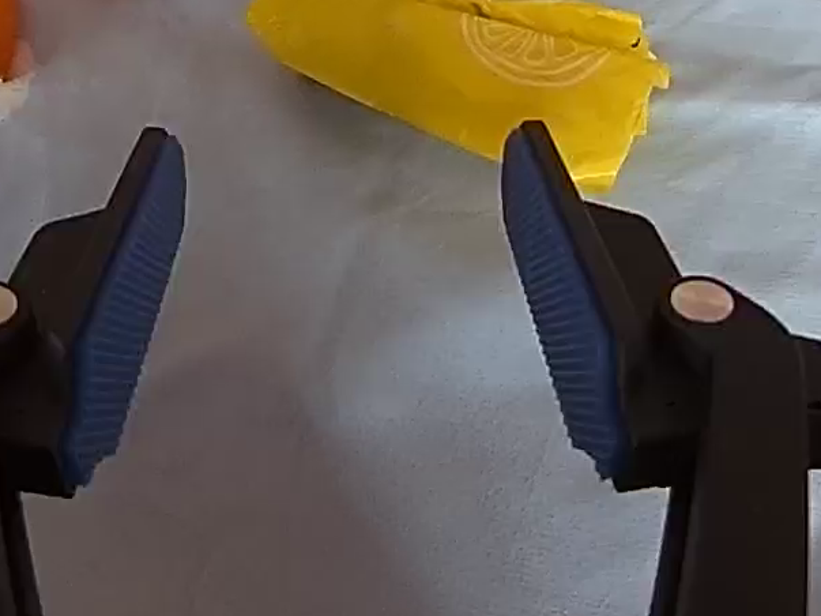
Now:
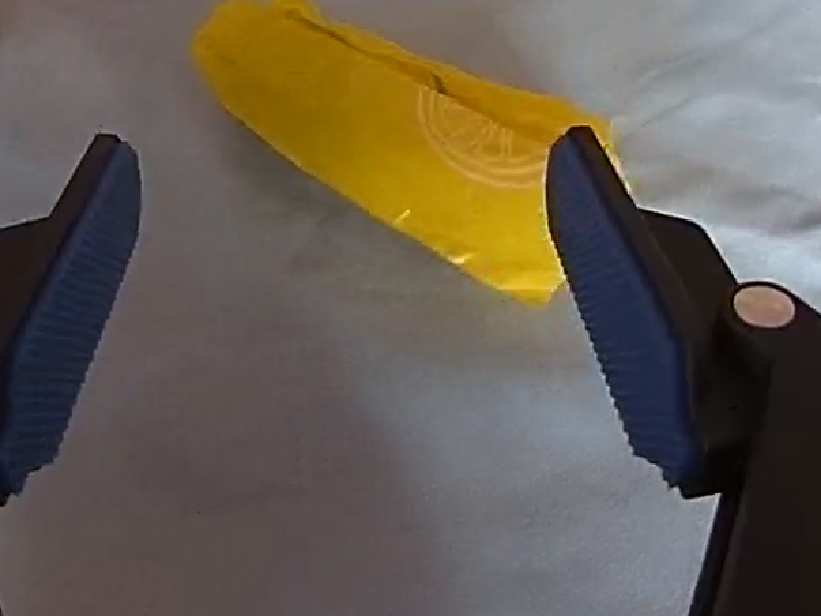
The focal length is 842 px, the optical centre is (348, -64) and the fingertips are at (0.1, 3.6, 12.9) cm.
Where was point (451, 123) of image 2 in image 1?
[497, 40]
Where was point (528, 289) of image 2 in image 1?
[591, 178]
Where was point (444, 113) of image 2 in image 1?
[489, 33]
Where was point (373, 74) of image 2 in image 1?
[418, 14]
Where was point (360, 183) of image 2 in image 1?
[425, 111]
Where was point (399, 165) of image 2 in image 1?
[457, 87]
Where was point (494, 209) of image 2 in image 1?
[551, 109]
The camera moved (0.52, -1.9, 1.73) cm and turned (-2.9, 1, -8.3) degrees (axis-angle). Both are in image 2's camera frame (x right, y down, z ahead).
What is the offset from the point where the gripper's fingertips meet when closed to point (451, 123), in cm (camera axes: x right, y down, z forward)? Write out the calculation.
In image 1: (497, 40)
Lens distortion: small
Without the rotation = (497, 40) rotated by (2.9, -1, 8.3) degrees = (468, 16)
Parallax in y = 16 − 123 = -107 px
Pixels from centre = 16 − (-64) = 80 px
Depth = (focal length × move down − pixels from centre × move ahead) / parallax = (842 × (-1.9) − 80 × 1.73) / (-107) = (-1599.8 − 138.4) / (-107) = -1738.2 / (-107) = 16.2 cm
Right of the camera = (x − centre x) × depth / focal length = (451 − 348) × 16.2 / 842 = 2.0 cm
Down from the camera = (y − centre y) × depth / focal length = (123 − (-64)) × 16.2 / 842 = 3.6 cm
Offset = (right, down, depth) − fingertips = (2.0, 3.6, 16.2) − (0.1, 3.6, 12.9) = (1.9, 0.0, 3.3) cm
Would the fingertips close on that exact spot? no
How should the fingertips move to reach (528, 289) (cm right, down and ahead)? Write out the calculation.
In image 1: (591, 178)
Lens distortion: too large to triangulate
Depth by eye ≈ 14.4 cm
Right of the camera ≈ 3.4 cm
Down from the camera ≈ 6.5 cm
Offset = (right, down, depth) − fingertips = (3.4, 6.5, 14.4) − (0.1, 3.6, 12.9) = (3.3, 2.9, 1.5) cm
Would the fingertips close on that exact spot? no
